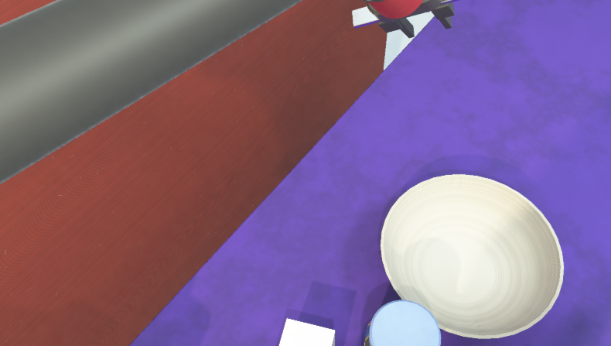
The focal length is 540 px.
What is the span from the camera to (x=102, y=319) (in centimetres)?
107.9

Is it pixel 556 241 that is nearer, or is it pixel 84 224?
pixel 556 241

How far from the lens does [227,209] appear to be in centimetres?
127.7

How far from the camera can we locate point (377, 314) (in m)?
0.46

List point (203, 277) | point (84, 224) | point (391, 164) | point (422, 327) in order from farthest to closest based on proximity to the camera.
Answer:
point (84, 224) > point (391, 164) > point (203, 277) > point (422, 327)

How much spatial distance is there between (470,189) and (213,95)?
55.7 cm

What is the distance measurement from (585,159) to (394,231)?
0.28 meters

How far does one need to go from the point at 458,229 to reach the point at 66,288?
685mm

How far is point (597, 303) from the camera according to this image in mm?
567

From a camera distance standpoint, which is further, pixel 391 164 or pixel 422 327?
pixel 391 164

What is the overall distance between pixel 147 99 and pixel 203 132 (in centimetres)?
18.7

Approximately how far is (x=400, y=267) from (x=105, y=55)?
420 millimetres

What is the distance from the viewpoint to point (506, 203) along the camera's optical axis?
23.26 inches

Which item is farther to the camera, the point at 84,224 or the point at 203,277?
the point at 84,224

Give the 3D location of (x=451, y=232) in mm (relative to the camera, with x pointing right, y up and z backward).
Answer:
(167, -68, -614)

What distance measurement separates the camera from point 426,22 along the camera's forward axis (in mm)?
2131

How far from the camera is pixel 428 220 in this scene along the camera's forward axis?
2.005ft

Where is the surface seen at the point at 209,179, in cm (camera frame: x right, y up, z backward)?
(-20.4, -1.5, -113.9)

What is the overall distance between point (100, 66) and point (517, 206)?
48.2cm

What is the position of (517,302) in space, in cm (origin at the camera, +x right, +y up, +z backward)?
(21.9, -13.3, -55.2)

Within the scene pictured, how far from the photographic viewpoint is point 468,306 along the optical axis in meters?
0.57

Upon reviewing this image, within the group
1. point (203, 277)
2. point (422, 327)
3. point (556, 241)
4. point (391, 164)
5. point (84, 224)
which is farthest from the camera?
point (84, 224)

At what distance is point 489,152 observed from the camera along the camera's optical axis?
0.68 meters
